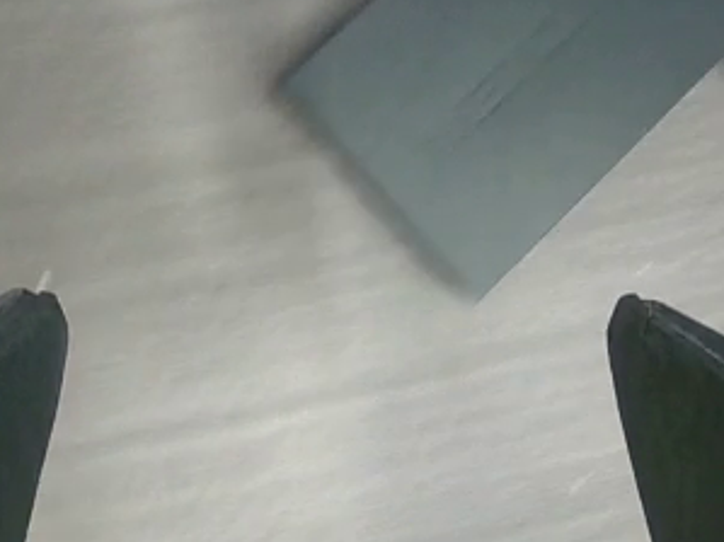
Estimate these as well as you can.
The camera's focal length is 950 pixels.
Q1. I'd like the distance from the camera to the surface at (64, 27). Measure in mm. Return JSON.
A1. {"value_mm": 310}

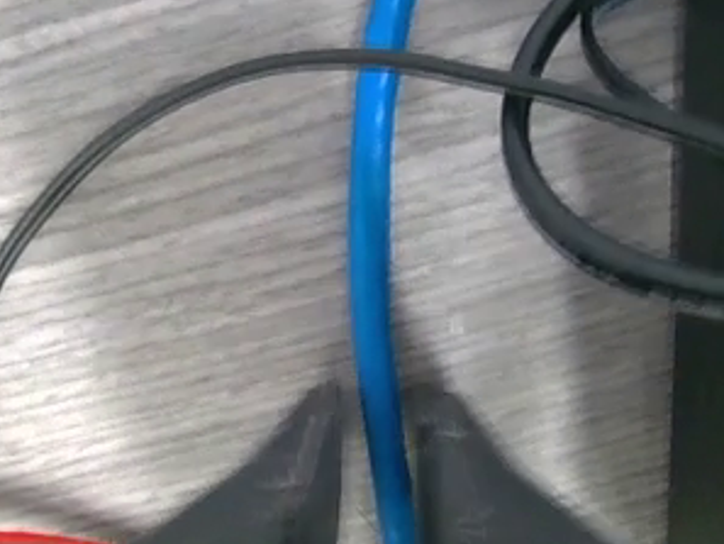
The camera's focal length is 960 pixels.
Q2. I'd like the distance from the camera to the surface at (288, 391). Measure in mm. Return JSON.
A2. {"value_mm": 152}

